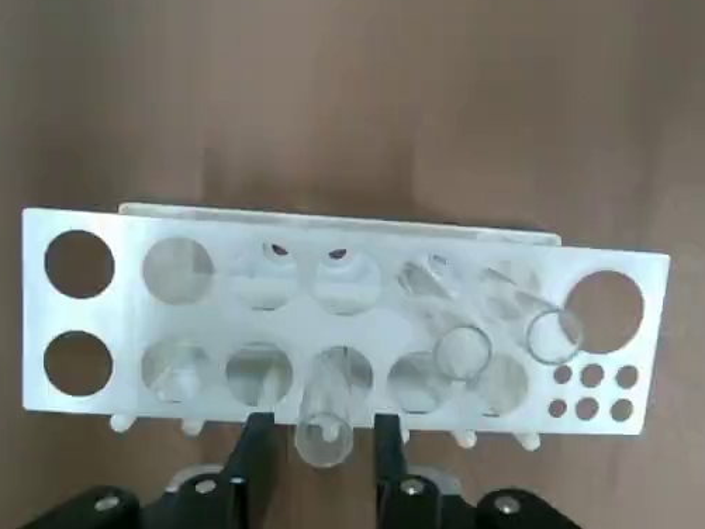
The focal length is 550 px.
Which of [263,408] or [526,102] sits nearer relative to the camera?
[263,408]

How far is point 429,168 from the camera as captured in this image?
0.276 metres

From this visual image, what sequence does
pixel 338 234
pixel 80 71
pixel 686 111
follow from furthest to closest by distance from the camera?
pixel 686 111 → pixel 80 71 → pixel 338 234

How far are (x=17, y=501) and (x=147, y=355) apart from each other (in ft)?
0.573

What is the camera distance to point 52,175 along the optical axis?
26.5 cm

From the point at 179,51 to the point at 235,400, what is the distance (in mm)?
171

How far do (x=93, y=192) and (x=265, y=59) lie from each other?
4.16 inches

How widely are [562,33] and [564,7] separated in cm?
1.2

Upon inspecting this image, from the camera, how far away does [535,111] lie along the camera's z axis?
10.84 inches

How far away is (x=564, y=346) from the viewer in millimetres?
184

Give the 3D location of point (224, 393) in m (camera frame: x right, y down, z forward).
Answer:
(-0.044, 0.044, 0.187)

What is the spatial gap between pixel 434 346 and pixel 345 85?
5.70 inches

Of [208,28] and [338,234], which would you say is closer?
[338,234]

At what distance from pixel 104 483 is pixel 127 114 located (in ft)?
0.626

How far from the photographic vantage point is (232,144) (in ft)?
0.879

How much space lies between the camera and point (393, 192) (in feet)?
0.906

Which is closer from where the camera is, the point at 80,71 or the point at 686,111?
the point at 80,71

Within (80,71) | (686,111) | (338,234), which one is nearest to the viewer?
(338,234)

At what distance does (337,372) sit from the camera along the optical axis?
0.618 feet

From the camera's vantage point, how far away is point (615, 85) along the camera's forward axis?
276mm

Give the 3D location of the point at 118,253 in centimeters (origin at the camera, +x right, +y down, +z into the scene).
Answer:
(-7.6, -0.3, 17.8)

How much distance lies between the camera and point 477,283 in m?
0.186

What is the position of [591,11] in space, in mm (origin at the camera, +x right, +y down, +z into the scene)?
(119, -126, 271)
